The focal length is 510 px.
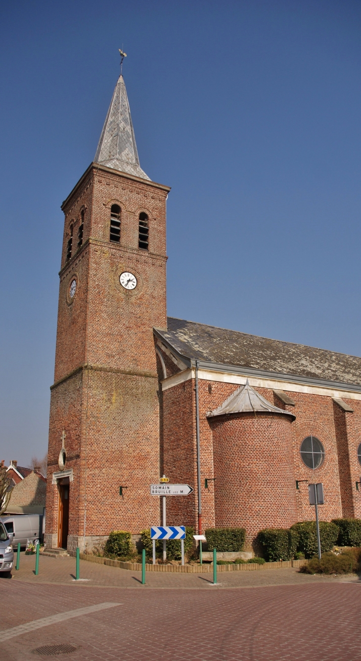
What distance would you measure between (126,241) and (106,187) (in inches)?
112

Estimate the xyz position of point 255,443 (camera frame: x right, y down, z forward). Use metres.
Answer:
(2.73, 4.11, 18.61)

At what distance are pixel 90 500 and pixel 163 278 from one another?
10.9m

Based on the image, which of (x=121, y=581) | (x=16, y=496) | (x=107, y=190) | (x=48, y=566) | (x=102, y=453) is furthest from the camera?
(x=16, y=496)

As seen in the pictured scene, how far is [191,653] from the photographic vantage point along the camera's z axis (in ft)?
22.8

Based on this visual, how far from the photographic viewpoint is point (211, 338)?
25.2 metres

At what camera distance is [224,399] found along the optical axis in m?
20.7

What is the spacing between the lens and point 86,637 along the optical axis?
309 inches

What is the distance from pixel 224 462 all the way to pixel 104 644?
11.8 m

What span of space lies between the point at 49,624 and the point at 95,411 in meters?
12.1

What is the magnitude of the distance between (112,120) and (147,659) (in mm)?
28131

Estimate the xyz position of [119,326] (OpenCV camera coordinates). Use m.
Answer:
(-2.72, -0.19, 22.73)

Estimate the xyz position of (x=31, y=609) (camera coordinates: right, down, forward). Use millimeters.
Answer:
(-2885, 5420, 9898)

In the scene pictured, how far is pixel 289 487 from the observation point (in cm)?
1886

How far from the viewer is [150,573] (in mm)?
15055

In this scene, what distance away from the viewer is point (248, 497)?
17984 mm

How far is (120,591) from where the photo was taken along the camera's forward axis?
12289mm

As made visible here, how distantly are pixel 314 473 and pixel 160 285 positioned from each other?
36.5ft

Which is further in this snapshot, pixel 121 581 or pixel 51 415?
pixel 51 415

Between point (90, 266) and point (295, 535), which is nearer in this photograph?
point (295, 535)

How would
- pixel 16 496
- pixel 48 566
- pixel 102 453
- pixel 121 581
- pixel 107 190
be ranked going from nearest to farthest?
1. pixel 121 581
2. pixel 48 566
3. pixel 102 453
4. pixel 107 190
5. pixel 16 496

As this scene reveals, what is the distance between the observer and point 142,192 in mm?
25922

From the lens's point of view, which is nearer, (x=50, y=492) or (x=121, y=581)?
(x=121, y=581)
